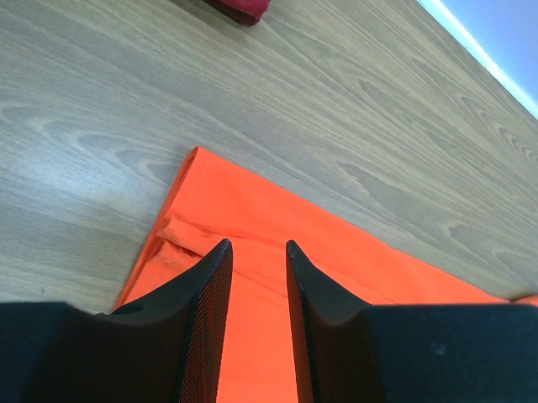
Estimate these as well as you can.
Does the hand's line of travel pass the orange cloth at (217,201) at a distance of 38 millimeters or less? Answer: No.
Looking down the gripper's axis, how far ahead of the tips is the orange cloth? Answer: Approx. 97 millimeters.
